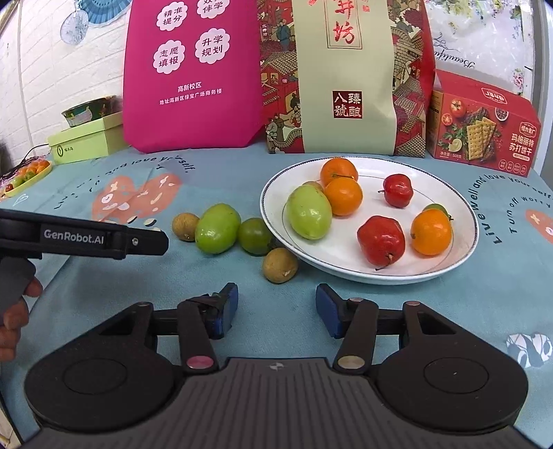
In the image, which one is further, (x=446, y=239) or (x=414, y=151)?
(x=414, y=151)

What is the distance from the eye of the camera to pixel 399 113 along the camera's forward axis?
31.6 cm

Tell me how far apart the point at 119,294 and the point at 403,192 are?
266 mm

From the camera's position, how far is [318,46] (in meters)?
0.283

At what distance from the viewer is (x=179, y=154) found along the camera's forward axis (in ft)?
1.348

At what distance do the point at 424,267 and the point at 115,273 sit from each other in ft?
0.815

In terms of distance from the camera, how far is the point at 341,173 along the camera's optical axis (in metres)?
0.252

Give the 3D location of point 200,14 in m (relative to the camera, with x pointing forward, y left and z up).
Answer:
(0.336, 0.141, 0.383)

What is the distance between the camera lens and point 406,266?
17.6 cm

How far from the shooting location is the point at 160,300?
0.165 m

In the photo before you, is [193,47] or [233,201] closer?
[233,201]

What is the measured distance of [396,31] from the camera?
25.9 cm

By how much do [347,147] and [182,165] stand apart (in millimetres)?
253

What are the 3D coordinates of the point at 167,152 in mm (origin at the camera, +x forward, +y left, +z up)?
(428, 202, 133)

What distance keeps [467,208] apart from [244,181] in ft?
0.835

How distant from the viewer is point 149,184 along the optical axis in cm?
31.4

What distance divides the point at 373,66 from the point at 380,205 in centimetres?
19.9

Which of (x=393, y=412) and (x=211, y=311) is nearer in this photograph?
(x=393, y=412)

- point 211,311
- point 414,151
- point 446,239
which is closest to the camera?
point 211,311

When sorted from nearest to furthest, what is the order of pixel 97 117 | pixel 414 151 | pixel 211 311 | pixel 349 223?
pixel 211 311 → pixel 349 223 → pixel 414 151 → pixel 97 117

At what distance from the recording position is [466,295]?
0.482 feet

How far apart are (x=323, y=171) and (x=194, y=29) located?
1.209 ft

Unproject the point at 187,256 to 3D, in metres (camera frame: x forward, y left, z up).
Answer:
(0.207, 0.076, -0.026)
